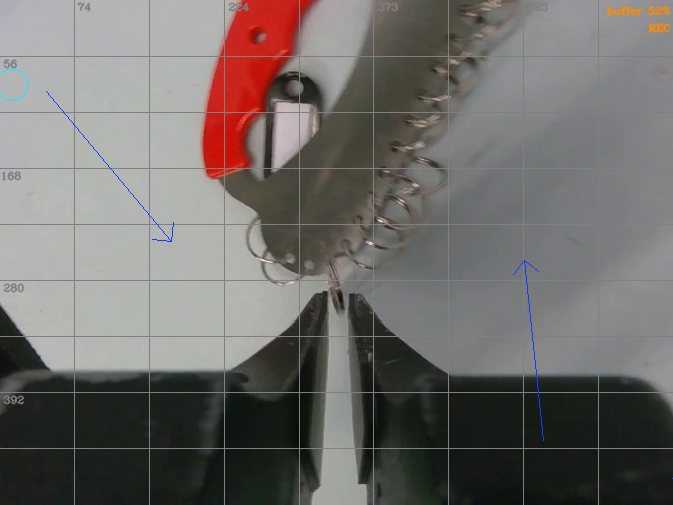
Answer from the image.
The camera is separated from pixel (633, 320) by 14.7 cm.
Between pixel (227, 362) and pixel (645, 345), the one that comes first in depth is pixel (645, 345).
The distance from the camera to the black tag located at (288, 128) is 16.6 cm.
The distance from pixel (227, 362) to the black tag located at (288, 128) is 10.6 cm.
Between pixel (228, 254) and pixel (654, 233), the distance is 16.3 cm.
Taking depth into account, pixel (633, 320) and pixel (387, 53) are 13.1 cm apart.
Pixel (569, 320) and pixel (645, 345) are 2.7 cm apart.
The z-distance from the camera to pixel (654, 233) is 14.2 cm.
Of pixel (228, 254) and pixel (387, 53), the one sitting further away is pixel (228, 254).
